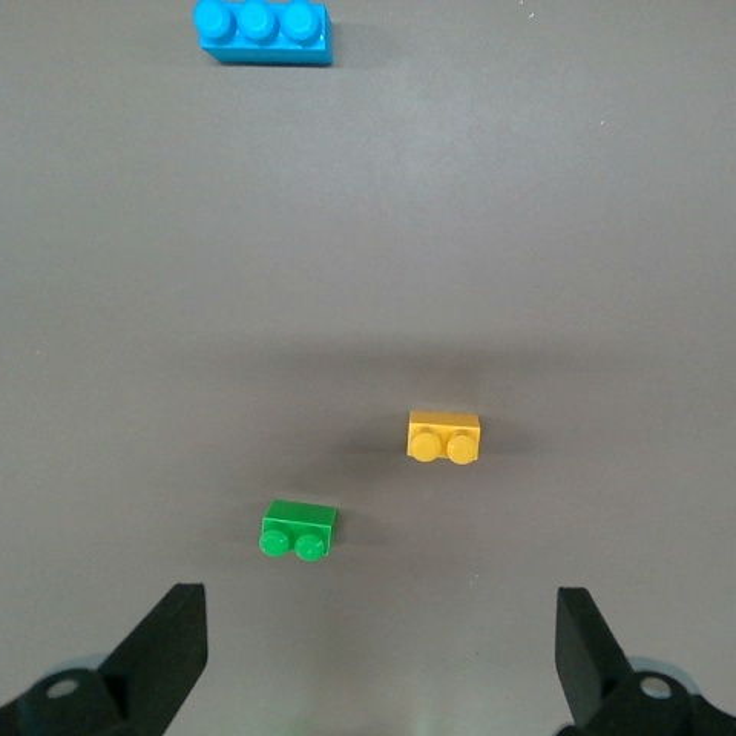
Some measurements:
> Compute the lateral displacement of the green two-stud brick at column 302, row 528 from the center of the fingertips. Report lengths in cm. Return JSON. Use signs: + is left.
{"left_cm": 9.8}
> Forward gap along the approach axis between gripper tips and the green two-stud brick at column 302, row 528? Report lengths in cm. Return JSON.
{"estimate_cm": 36.4}
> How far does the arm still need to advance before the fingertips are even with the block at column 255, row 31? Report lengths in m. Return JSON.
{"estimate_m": 0.293}
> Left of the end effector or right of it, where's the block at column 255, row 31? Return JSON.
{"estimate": "left"}
